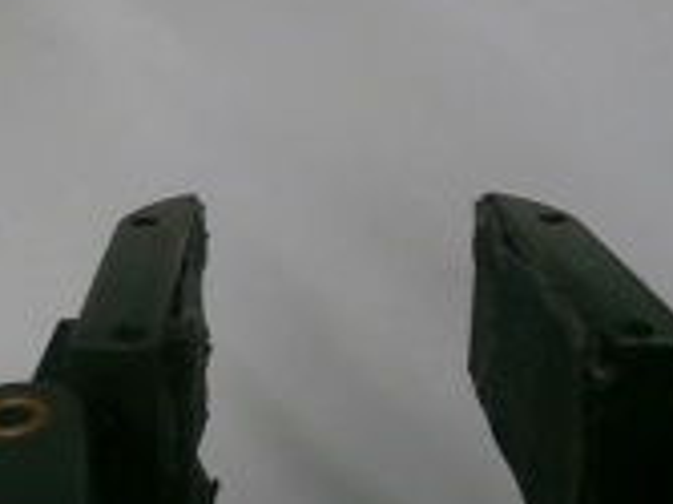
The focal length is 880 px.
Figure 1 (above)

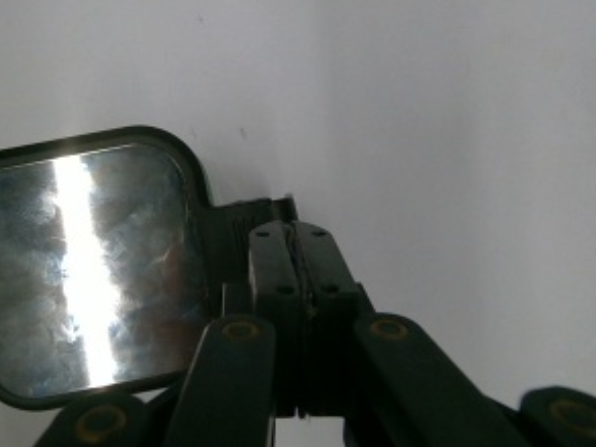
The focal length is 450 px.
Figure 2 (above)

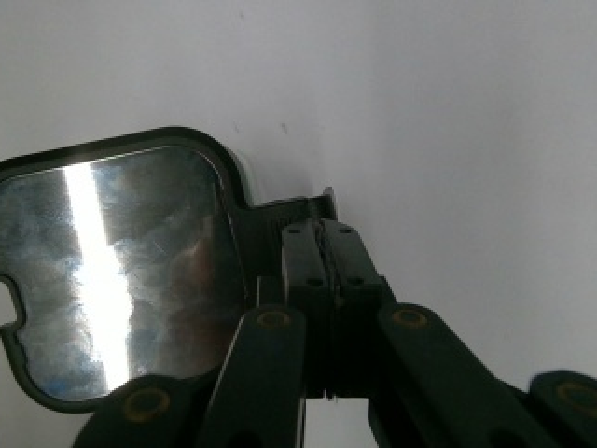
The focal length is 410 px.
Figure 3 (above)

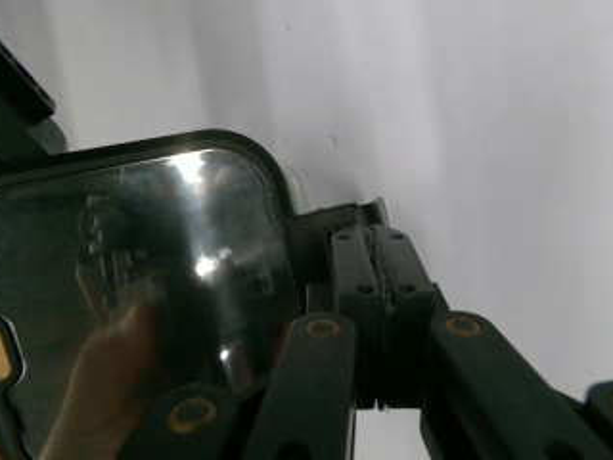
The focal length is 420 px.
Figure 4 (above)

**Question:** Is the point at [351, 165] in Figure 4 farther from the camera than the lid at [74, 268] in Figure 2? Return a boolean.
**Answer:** true

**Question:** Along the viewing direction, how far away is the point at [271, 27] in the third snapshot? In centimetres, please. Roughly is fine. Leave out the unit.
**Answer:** 18

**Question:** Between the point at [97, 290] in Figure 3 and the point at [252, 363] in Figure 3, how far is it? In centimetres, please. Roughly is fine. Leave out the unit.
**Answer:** 7

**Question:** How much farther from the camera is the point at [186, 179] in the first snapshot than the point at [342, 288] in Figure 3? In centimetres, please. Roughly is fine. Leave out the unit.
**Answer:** 9

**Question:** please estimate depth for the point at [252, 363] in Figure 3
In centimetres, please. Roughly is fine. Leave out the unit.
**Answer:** 6

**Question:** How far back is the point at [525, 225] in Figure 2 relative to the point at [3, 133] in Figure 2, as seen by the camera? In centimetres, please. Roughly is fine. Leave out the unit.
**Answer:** 5

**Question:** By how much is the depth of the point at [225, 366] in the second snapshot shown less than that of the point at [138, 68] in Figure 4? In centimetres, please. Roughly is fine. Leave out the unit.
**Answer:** 13

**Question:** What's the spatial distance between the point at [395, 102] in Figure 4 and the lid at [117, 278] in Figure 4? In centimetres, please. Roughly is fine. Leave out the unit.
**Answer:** 14

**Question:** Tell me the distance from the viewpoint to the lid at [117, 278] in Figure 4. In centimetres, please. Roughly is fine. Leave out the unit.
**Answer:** 11

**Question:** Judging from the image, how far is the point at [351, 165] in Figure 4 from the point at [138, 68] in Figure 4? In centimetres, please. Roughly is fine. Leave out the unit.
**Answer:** 11

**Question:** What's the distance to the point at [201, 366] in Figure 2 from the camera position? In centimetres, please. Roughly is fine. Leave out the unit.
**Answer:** 6

